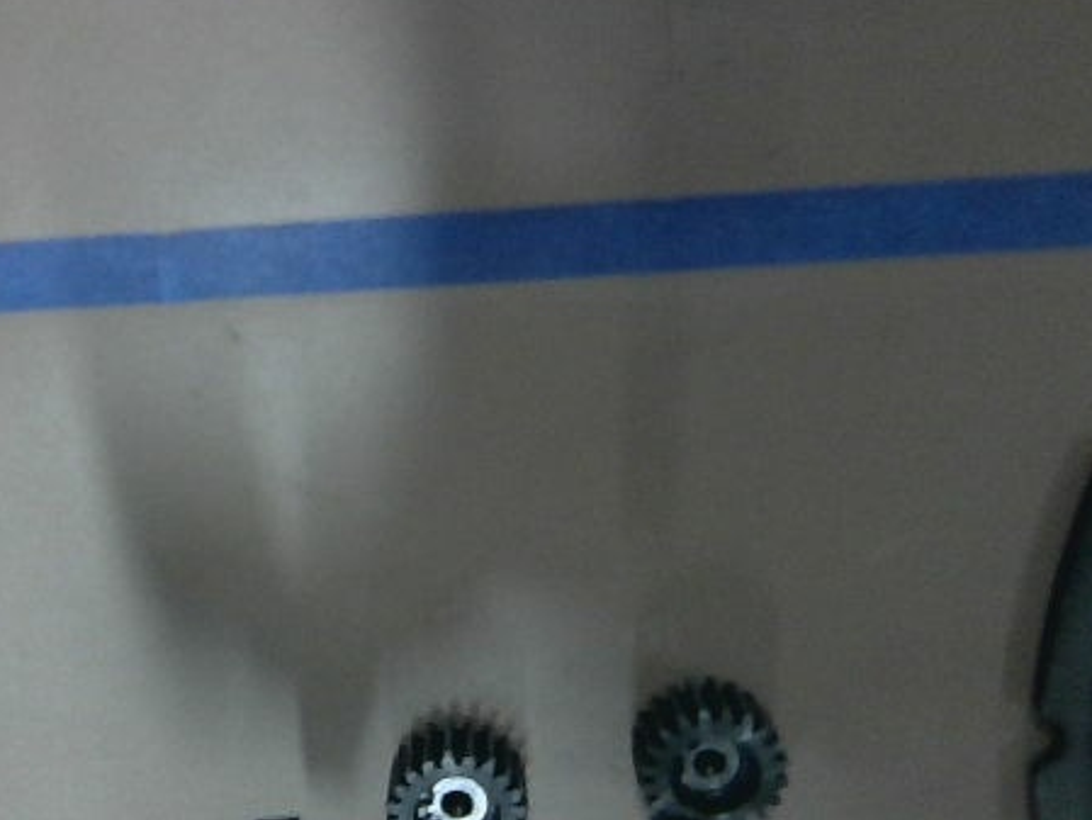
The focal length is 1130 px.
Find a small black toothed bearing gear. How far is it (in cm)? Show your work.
Position in the image: (458, 774)
Edge pixels: (387, 796), (526, 796)
Size in the image = 526 - 387 = 139 px
Physical size ≈ 2.3 cm
Depth = focal length * physical size / size in the image = 1130 * 2.3 / 139 = 18.7 cm
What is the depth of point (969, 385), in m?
0.173
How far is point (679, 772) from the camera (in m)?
0.183
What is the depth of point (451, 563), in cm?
18.5
